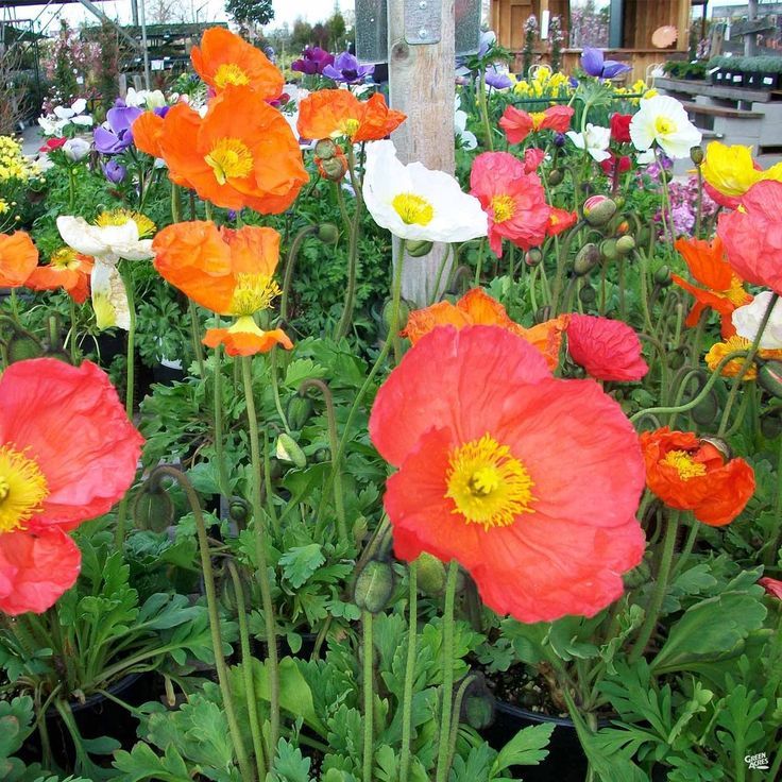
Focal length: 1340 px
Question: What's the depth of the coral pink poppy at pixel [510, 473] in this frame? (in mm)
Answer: 438 mm

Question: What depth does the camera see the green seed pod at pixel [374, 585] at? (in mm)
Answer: 475 mm

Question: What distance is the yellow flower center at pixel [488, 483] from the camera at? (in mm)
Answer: 429 mm

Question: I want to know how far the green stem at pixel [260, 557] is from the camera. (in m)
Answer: 0.554 m

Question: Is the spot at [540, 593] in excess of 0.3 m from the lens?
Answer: yes

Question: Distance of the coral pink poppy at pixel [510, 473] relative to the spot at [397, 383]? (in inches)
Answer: 2.0 in

